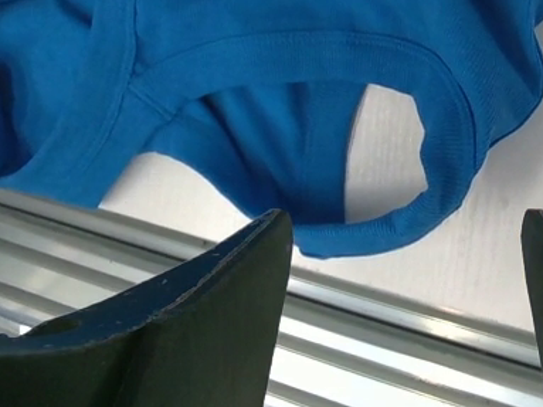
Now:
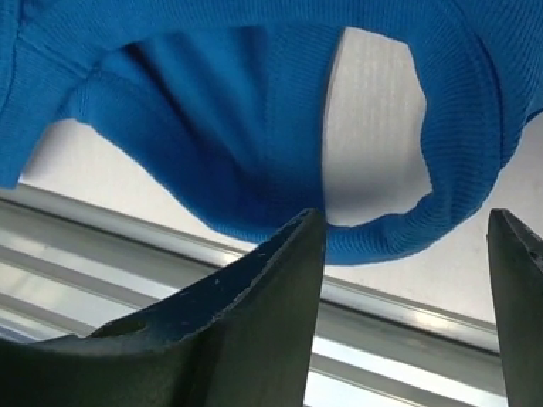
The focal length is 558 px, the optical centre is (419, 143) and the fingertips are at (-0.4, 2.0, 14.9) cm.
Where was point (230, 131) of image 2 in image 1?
[275, 160]
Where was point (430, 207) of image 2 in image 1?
[425, 200]
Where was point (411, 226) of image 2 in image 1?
[412, 213]
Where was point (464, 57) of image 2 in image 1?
[450, 101]
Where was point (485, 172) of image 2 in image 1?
[463, 176]
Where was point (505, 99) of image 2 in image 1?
[477, 126]
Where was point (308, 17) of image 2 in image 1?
[342, 77]
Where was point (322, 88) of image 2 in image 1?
[348, 129]
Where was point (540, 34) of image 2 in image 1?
[500, 85]
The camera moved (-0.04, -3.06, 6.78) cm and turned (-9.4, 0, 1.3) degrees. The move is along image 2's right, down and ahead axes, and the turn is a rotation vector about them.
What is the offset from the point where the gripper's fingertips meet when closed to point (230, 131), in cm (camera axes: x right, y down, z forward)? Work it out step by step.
Same point in image 1: (275, 160)
Lens distortion: small
Corrected for the turn = (275, 160) rotated by (9.4, 0, -1.3) degrees = (273, 71)
Disparity in y = 71 - 131 = -60 px
Pixels from centre = 71 - 143 = -72 px
Depth = (focal length * move down - pixels from centre * move ahead) / disparity = (558 * (-3.06) - (-72) * 6.78) / (-60) = (-1707.48 - (-488.16)) / (-60) = -1219.32 / (-60) = 20.3 cm
Right of the camera = (x - centre x) * depth / focal length = (230 - 419) * 20.3 / 558 = -6.9 cm
Down from the camera = (y - centre y) * depth / focal length = (131 - 143) * 20.3 / 558 = -0.4 cm
From the fingertips = (right, down, depth) - fingertips = (-6.9, -0.4, 20.3) - (-0.4, 2.0, 14.9) = (-6.5, -2.4, 5.4) cm
Between the fingers? no
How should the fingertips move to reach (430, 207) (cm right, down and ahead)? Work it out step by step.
Same point in image 1: (425, 200)
Lens distortion: small
Corrected for the turn = (425, 200) rotated by (9.4, 0, -1.3) degrees = (425, 108)
Disparity in y = 108 - 207 = -99 px
Pixels from centre = 108 - 143 = -35 px
Depth = (focal length * move down - pixels from centre * move ahead) / disparity = (558 * (-3.06) - (-35) * 6.78) / (-99) = (-1707.48 - (-237.3)) / (-99) = -1470.18 / (-99) = 14.9 cm
Right of the camera = (x - centre x) * depth / focal length = (430 - 419) * 14.9 / 558 = 0.3 cm
Down from the camera = (y - centre y) * depth / focal length = (207 - 143) * 14.9 / 558 = 1.7 cm
From the fingertips = (right, down, depth) - fingertips = (0.3, 1.7, 14.9) - (-0.4, 2.0, 14.9) = (0.7, -0.3, 0.0) cm
Between the fingers? yes
